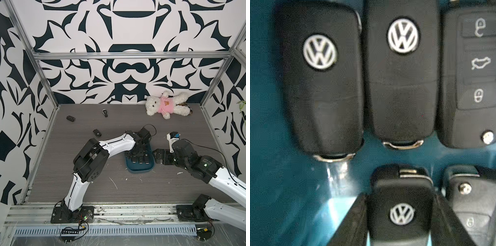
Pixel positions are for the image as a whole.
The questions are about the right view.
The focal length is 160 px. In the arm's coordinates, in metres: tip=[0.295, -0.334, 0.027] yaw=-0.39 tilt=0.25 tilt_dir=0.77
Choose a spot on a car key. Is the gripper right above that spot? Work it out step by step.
Car key: pixel (402, 234)
Going straight down, the gripper lands at: (396, 202)
Error right in the image ≈ 0.001 m
Error up in the image ≈ -0.008 m
Image right, in the arm's axes = (cos(yaw), sin(yaw)) = (cos(-0.39), sin(-0.39)) = (0.925, -0.380)
Image up, in the arm's axes = (-sin(yaw), cos(yaw)) = (0.380, 0.925)
Move = error right · image right + error up · image up = 0.001 · (0.925, -0.380) + (-0.008) · (0.380, 0.925) = (-0.002, -0.008) m
Goal = tip + move = (0.295, -0.334) + (-0.002, -0.008) = (0.293, -0.342) m
Length of the move = √((-0.002)² + (-0.008)²) = 0.008 m
Lined up (within 0.02 m)? 0.008 < 0.02, so yes
